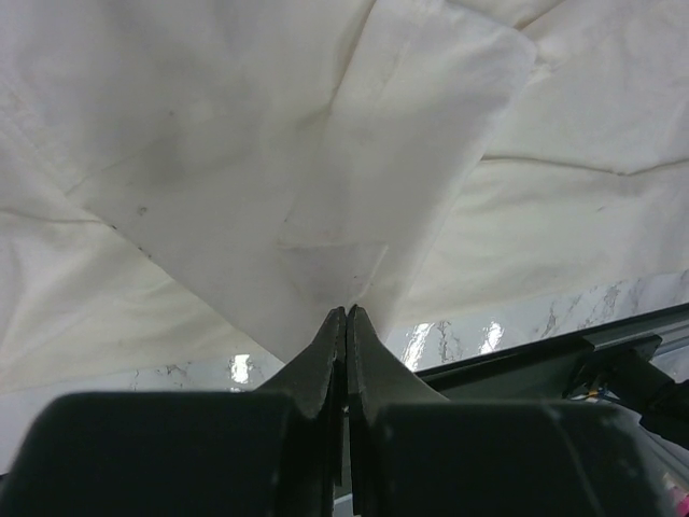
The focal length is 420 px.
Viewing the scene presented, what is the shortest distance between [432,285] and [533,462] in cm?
29.4

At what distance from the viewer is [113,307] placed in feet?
0.695

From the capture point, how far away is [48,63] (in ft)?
0.501

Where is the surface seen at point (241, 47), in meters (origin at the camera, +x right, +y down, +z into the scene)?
(-0.047, -0.091, 0.179)

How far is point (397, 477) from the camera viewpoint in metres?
0.031

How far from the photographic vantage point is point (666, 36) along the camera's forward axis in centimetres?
30.0

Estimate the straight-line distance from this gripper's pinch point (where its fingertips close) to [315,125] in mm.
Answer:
111

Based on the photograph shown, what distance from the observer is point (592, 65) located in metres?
0.280

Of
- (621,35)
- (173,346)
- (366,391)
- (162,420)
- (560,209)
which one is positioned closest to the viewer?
(162,420)

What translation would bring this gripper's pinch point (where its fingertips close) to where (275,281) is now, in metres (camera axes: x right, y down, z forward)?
(-0.040, -0.007, 0.085)

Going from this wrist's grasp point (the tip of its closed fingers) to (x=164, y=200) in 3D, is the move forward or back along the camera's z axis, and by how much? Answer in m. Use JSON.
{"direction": "forward", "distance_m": 0.047}

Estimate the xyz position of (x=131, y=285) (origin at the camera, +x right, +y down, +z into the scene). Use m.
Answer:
(-0.110, 0.013, 0.210)

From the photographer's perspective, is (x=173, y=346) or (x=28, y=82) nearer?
(x=28, y=82)

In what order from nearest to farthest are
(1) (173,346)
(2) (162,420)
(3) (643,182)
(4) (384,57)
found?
(2) (162,420) < (4) (384,57) < (1) (173,346) < (3) (643,182)

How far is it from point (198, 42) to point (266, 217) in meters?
0.086

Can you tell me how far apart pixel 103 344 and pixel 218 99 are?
0.457 ft

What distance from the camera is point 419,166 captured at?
0.250 m

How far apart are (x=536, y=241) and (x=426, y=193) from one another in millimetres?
149

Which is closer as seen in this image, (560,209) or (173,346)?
(173,346)

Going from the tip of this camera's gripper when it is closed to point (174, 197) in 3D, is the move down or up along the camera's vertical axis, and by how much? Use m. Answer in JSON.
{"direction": "up", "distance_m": 0.048}

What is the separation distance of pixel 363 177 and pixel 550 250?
21.9 centimetres

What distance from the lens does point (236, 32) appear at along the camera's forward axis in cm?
17.5

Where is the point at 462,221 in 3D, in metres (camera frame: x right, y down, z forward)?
(0.079, -0.028, 0.300)

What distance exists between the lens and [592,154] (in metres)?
0.330

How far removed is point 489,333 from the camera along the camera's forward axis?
39.5cm

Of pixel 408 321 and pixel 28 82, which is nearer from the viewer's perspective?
pixel 28 82

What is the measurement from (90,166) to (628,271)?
517 millimetres
